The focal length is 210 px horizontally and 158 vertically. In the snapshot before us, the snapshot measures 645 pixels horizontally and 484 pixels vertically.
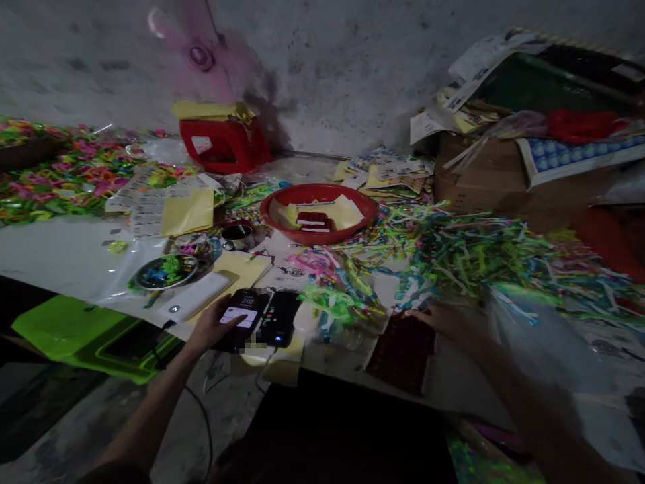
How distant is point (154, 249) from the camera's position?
629 mm

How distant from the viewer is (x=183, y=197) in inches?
31.17

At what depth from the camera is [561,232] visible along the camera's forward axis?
0.733 m

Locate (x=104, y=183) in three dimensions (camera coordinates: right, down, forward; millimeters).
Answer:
(-854, -305, 813)

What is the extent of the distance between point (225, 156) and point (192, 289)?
1.045 m

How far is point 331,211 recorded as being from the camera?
2.372 feet

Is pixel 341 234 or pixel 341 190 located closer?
pixel 341 234

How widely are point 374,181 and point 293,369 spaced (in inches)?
30.86

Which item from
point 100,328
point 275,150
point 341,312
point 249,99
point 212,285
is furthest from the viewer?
point 275,150

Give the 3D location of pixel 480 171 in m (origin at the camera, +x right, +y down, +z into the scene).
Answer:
(0.439, -0.261, 0.577)

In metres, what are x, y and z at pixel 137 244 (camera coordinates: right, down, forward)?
(-0.575, 0.008, 0.648)

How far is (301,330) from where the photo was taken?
43.8 cm

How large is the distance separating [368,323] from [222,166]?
0.995 meters

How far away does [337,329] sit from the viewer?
17.27 inches

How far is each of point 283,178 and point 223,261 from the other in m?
0.615

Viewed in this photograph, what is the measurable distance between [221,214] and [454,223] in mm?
789

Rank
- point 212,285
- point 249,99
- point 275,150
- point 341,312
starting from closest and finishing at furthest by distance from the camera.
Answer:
point 341,312
point 212,285
point 249,99
point 275,150

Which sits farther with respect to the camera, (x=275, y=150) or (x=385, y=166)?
(x=275, y=150)

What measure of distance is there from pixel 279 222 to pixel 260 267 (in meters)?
0.185

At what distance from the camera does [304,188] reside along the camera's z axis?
2.264ft

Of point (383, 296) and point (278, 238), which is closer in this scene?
point (383, 296)

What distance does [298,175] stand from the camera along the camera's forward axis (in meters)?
1.009

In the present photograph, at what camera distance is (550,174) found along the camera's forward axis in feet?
1.696
